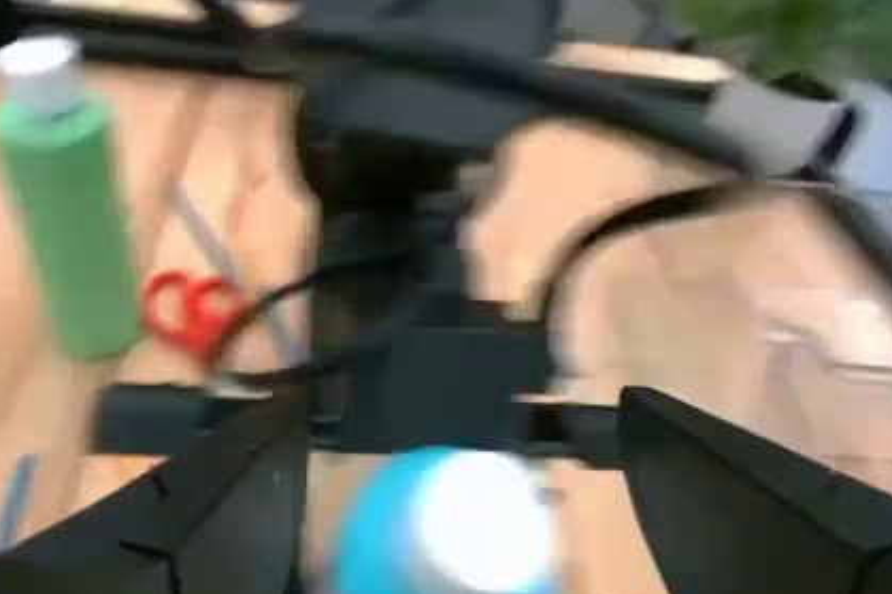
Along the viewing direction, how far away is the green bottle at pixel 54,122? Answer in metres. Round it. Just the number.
0.29
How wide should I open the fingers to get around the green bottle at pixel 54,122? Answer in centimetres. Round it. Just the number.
4
